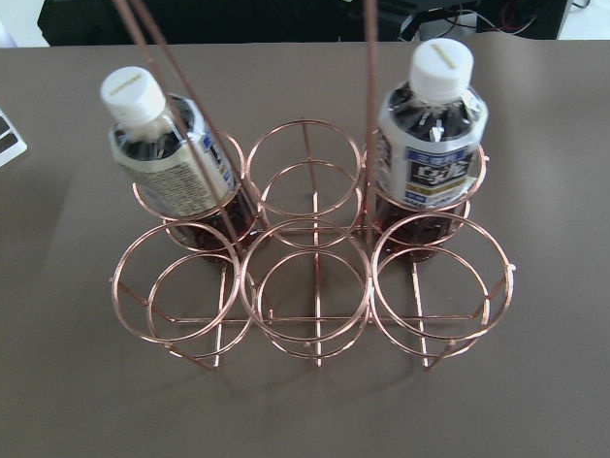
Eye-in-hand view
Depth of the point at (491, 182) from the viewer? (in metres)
0.438 metres
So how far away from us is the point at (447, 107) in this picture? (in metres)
0.271 metres
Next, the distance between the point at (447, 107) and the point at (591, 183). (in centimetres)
24.0 centimetres
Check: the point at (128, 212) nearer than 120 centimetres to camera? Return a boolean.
True
